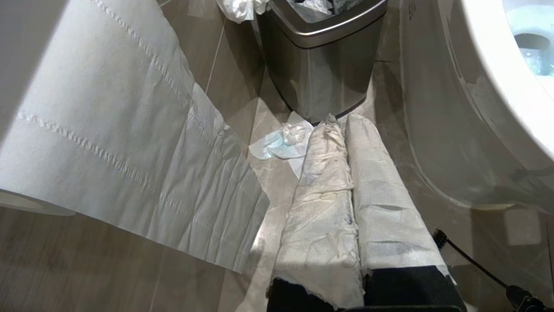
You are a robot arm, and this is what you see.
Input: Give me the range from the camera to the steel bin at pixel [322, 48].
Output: About 549 mm from the camera.
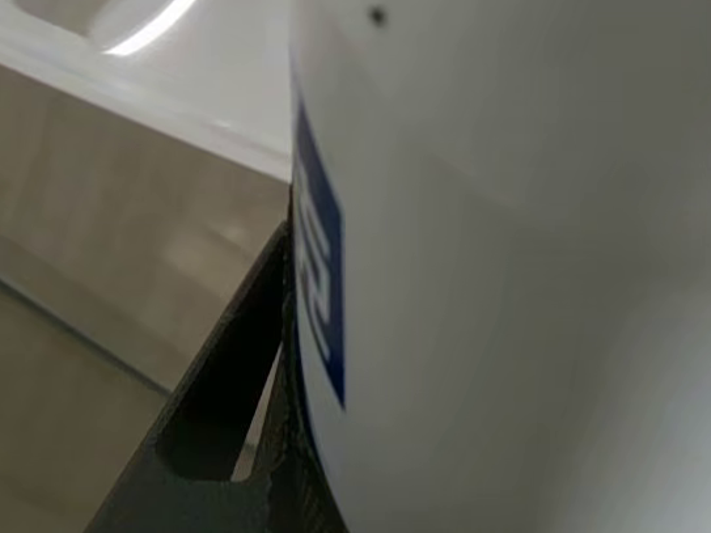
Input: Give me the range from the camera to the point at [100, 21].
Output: About 263 mm from the camera.
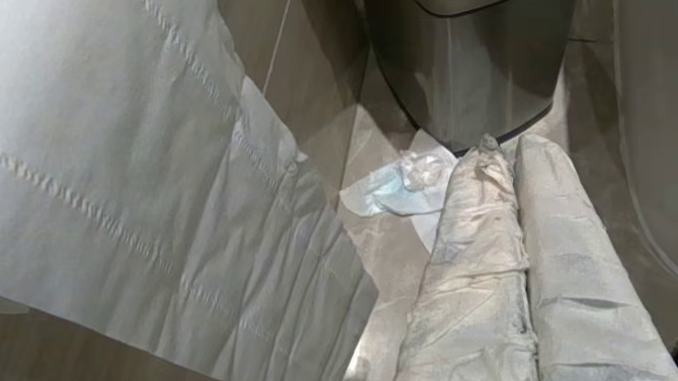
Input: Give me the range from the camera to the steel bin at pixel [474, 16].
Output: About 547 mm from the camera.
